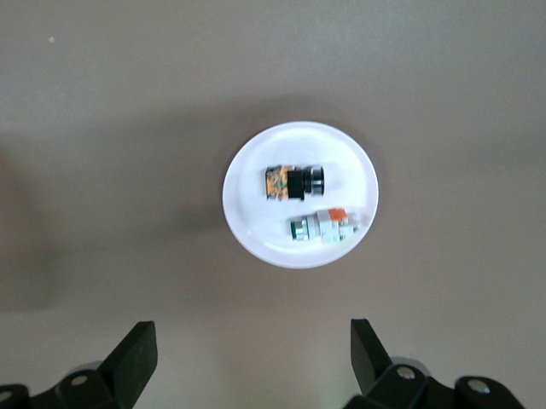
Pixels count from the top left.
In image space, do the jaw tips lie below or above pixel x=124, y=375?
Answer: above
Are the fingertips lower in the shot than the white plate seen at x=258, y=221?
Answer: yes
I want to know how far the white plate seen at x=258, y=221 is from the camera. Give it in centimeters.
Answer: 42.0 cm
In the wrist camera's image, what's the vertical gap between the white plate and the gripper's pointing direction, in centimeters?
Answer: up: 1.0 cm
